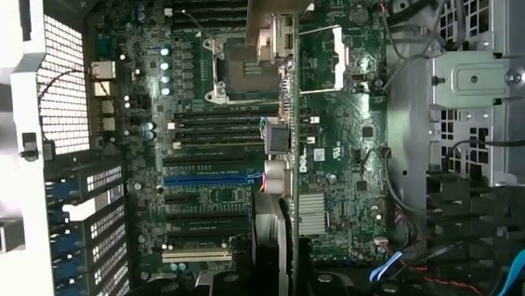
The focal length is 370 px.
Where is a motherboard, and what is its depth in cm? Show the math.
Position in the image: (190, 102)
Edge pixels: (104, 135), (385, 119)
Apparent size = sqrt((385 - 104)^2 + (135 - 119)^2) = 281 px
Actual size: about 30.1 cm
Depth = focal length * actual size / apparent size = 370 * 30.1 / 281 = 39.6 cm
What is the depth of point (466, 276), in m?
0.33
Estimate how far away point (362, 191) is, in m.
0.40
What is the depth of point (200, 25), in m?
0.38
